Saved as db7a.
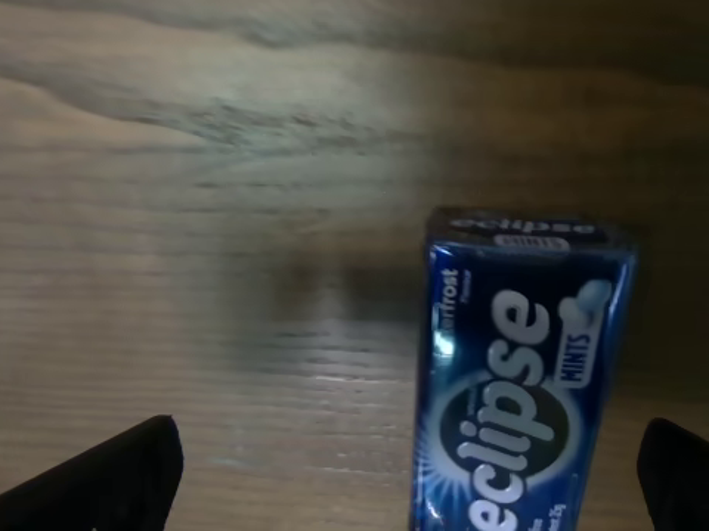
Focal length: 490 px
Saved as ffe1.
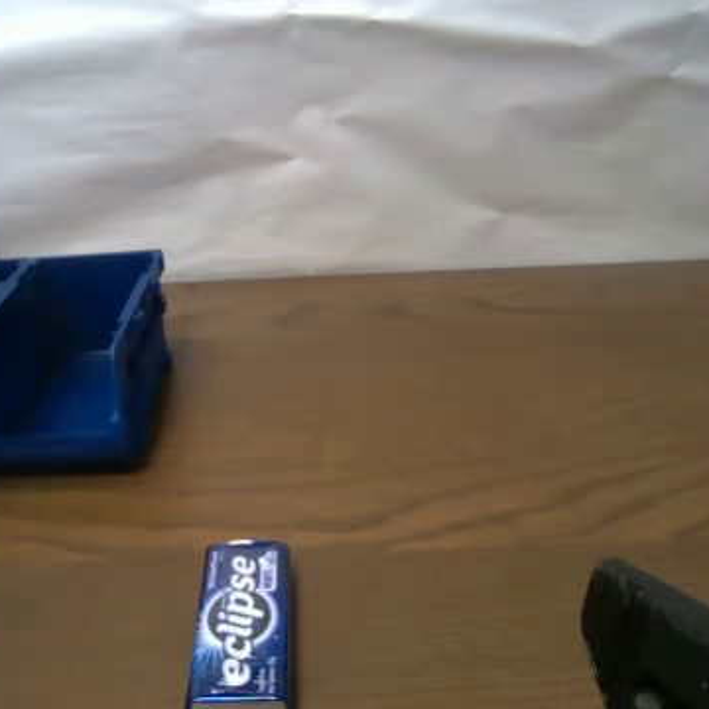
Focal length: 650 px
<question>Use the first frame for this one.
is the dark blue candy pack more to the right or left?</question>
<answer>right</answer>
